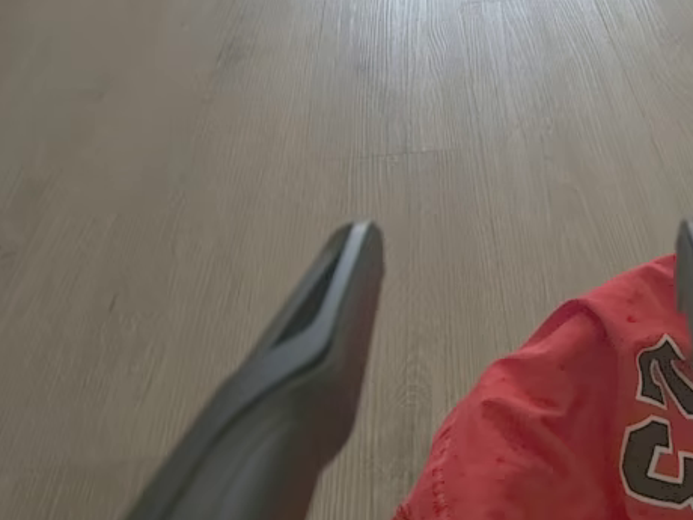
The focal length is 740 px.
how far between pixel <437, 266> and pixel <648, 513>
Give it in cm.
33.1 centimeters.
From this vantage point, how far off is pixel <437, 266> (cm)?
66.9 centimeters.
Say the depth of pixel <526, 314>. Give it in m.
0.613 meters.
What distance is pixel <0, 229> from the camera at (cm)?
81.0 centimeters.
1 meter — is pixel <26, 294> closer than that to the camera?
Yes.
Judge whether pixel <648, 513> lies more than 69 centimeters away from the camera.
No.
